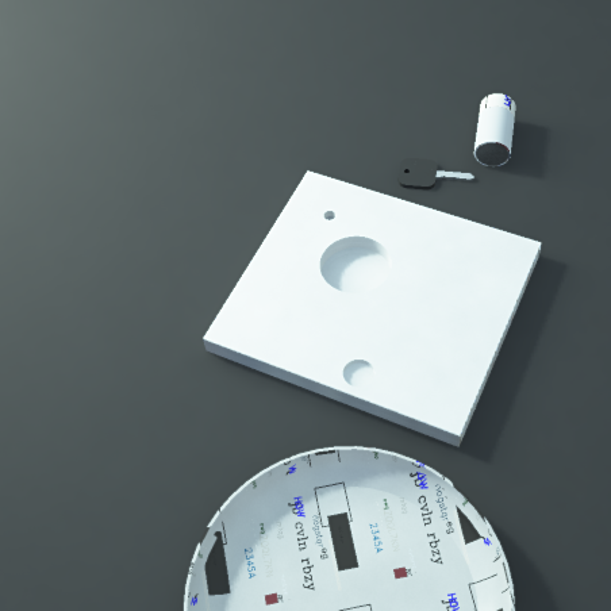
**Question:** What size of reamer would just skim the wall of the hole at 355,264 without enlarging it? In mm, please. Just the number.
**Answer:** 48

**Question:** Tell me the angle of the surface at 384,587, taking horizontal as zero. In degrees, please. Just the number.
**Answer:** 0

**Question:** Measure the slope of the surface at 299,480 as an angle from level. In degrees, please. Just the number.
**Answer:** 33

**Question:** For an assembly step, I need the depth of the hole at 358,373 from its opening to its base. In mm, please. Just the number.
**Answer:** 5

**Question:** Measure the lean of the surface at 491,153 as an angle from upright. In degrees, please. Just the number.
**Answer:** 0

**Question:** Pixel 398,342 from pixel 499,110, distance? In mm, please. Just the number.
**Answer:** 208

